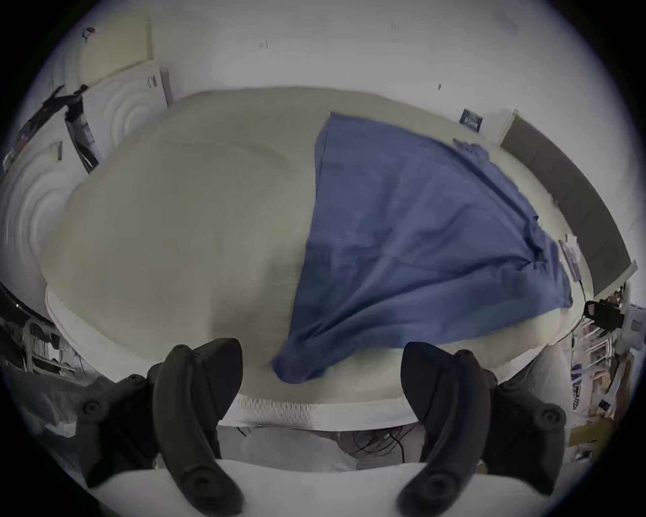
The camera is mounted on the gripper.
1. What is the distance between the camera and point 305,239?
185 millimeters
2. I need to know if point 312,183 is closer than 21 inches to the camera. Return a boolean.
true
